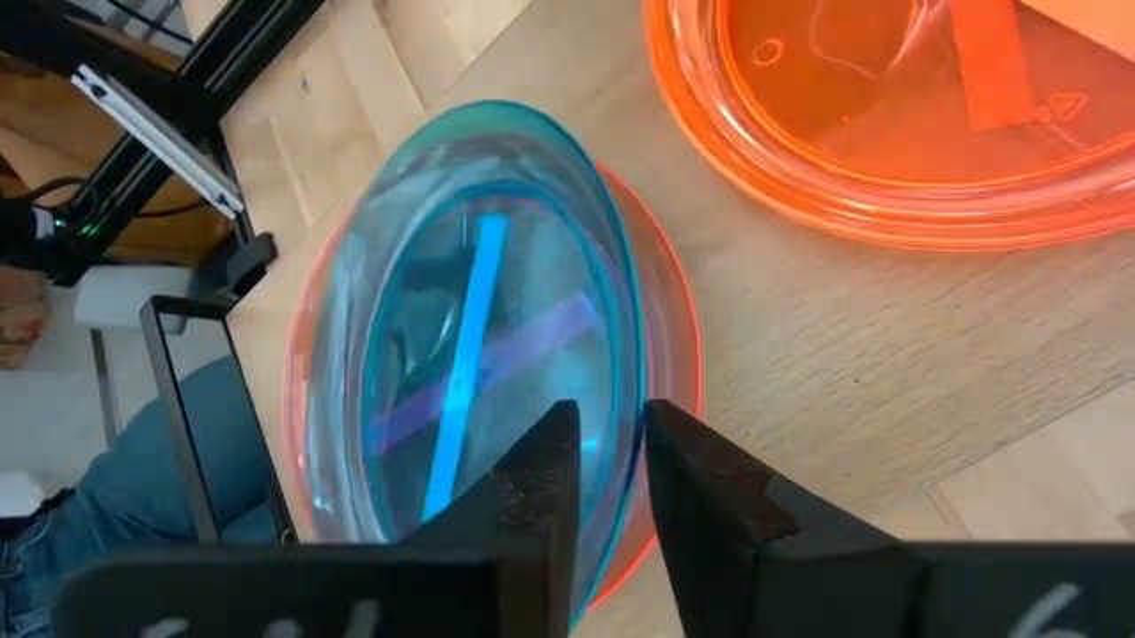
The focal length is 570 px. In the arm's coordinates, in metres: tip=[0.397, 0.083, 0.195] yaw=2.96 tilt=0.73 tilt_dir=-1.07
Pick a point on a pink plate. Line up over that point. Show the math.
Pink plate: pixel (671, 355)
Going straight down, the gripper lands at: (702, 423)
Offset right in the image ≈ -0.005 m
Offset up in the image ≈ 0.018 m
Image right, in the arm's axes = (cos(yaw), sin(yaw)) = (cos(2.96), sin(2.96)) = (-0.984, 0.181)
Image up, in the arm's axes = (-sin(yaw), cos(yaw)) = (-0.181, -0.984)
Move = offset right * image right + offset up * image up = -0.005 * (-0.984, 0.181) + 0.018 * (-0.181, -0.984) = (0.002, -0.019) m
Goal = tip + move = (0.397, 0.083) + (0.002, -0.019) = (0.399, 0.064) m
Distance to move = sqrt(0.002^2 + (-0.019)^2) = 0.019 m
Lined up to begin with (within 0.02 m)? 0.019 < 0.02, so yes
